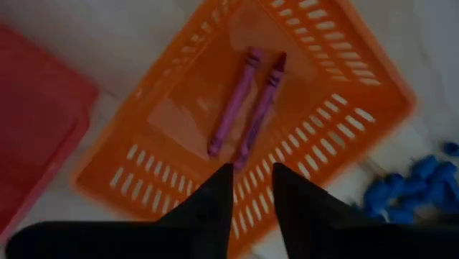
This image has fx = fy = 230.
The lateral correction needed for the orange basket at [344, 108] is to the right.
Depth-wise, along the approach, the orange basket at [344, 108] lies in front of the fingers by 5 cm.
Judging by the wrist camera, the tool tip reaches alignment with the orange basket at [344, 108] by moving up.
